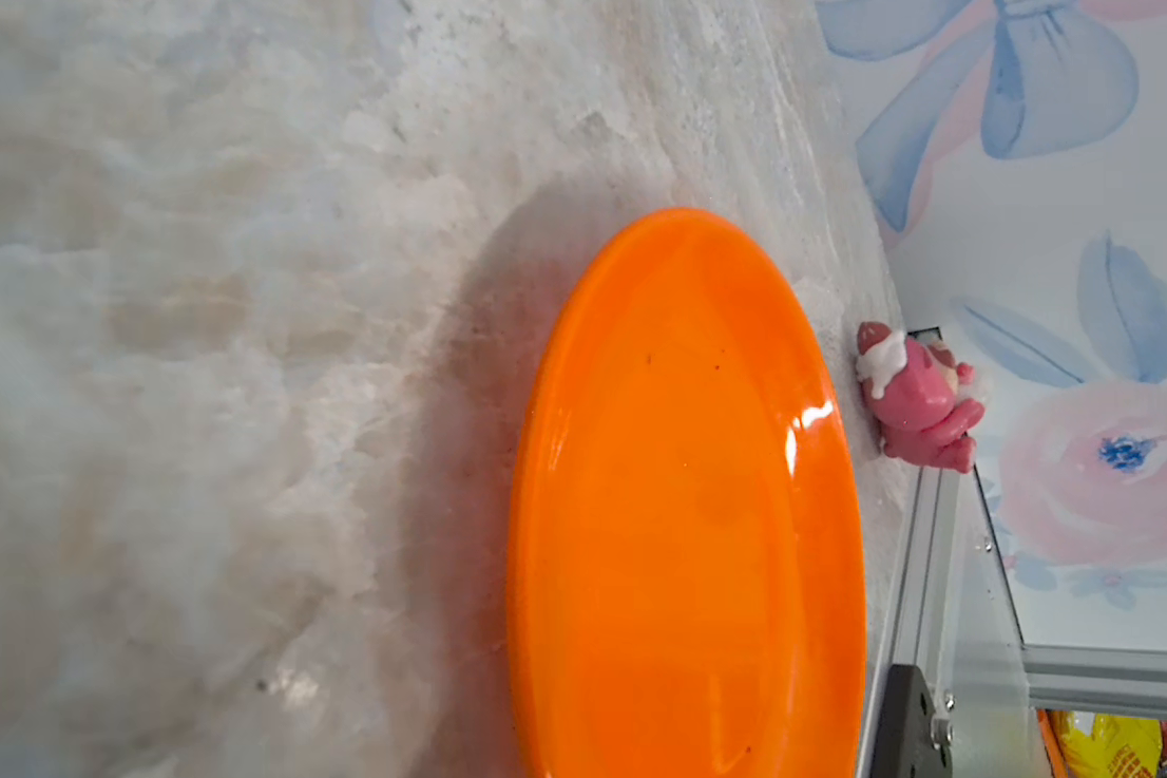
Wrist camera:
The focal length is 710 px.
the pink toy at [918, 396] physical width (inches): 2.1
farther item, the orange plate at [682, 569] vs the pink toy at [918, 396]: pink toy
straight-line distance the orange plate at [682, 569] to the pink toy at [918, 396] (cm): 16.1
